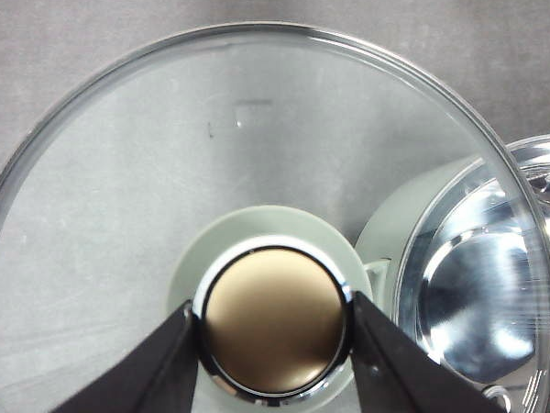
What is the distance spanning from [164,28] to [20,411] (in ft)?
1.147

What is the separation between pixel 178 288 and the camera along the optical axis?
0.432 ft

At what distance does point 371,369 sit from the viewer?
0.334 ft

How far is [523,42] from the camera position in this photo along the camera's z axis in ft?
1.366

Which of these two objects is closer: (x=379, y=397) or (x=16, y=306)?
(x=379, y=397)

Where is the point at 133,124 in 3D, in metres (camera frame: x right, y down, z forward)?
(-0.134, -0.078, 0.397)

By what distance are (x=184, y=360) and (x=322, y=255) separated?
0.145ft

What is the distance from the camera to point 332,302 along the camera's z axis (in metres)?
0.110

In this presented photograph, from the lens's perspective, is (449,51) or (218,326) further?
(449,51)

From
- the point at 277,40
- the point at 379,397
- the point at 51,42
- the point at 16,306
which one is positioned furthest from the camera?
the point at 51,42

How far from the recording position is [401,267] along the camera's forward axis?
26.2cm

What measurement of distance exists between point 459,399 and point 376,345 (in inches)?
0.92

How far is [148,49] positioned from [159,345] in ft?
0.394

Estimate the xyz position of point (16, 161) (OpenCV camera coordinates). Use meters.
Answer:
(-0.100, -0.017, 0.162)

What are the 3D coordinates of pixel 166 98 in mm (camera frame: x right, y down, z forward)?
(-104, -103, 400)

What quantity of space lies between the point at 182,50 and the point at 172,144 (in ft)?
0.765

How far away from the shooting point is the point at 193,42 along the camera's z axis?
0.170m

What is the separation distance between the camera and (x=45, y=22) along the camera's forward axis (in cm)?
40.4

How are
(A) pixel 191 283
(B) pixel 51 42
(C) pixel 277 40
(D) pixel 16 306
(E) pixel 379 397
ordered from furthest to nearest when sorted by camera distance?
(B) pixel 51 42
(D) pixel 16 306
(C) pixel 277 40
(A) pixel 191 283
(E) pixel 379 397

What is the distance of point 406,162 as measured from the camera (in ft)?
1.317

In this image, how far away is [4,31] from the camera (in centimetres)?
40.2

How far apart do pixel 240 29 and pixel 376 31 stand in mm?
288

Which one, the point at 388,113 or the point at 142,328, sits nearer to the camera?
the point at 142,328
